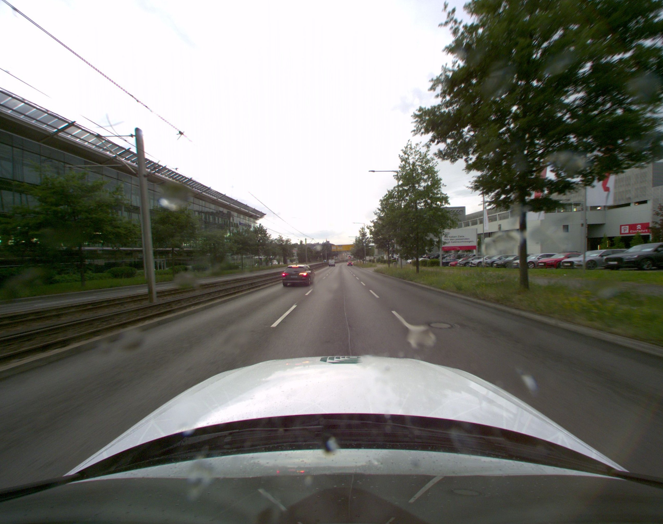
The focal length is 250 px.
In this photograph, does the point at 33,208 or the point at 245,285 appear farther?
the point at 33,208

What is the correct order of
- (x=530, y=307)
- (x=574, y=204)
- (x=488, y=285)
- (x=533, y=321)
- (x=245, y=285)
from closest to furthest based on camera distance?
(x=533, y=321), (x=530, y=307), (x=574, y=204), (x=488, y=285), (x=245, y=285)

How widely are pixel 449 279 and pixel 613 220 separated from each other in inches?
2686

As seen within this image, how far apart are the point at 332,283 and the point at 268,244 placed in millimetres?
54531

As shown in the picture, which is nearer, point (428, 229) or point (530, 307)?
point (530, 307)

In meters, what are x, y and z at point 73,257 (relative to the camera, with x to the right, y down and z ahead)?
(-21.56, -0.41, 21.52)

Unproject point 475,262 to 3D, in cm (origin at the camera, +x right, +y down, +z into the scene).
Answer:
(1922, 2, 3279)

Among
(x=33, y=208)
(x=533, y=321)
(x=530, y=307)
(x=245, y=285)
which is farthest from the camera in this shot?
(x=33, y=208)

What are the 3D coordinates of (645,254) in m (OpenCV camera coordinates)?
(19.13, -0.45, 14.77)

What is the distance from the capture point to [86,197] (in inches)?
850

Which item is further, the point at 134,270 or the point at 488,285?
the point at 134,270

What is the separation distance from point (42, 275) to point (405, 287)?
1315 inches

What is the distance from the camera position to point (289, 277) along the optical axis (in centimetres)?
1518

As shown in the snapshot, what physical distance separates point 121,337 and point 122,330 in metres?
0.15

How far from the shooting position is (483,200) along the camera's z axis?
9262 mm

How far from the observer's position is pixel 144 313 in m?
8.72

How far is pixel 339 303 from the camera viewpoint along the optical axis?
9449 mm

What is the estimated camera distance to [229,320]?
6779mm

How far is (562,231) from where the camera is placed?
179ft

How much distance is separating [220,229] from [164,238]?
13.9 m

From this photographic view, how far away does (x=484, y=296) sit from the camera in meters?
8.87

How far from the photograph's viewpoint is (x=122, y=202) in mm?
23426

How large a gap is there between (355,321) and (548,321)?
14.9 ft
